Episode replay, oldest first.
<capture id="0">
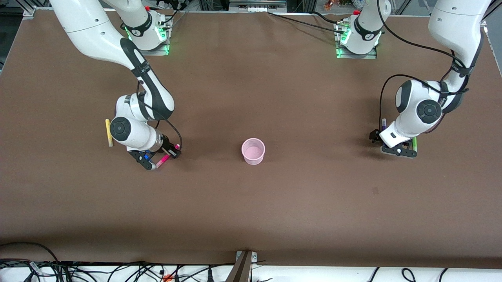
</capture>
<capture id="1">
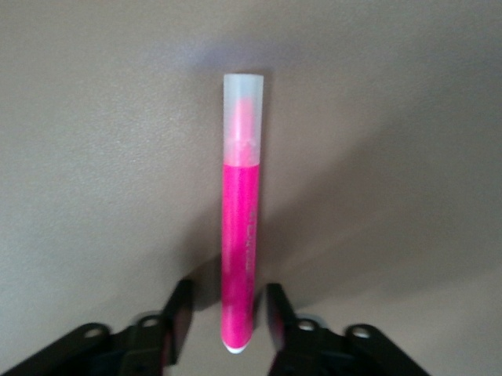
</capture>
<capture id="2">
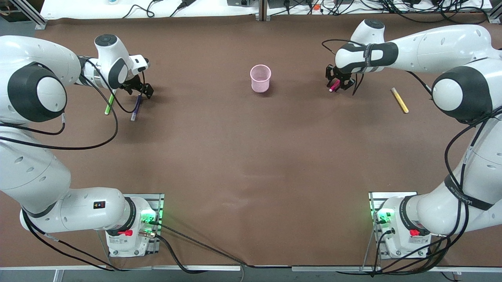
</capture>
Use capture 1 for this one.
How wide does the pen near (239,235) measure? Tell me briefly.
Side to side, the width of the pen near (239,235) is about 1.5 cm.
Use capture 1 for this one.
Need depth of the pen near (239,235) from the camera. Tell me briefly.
Seen from the camera, the pen near (239,235) lies at a depth of 13.1 cm.
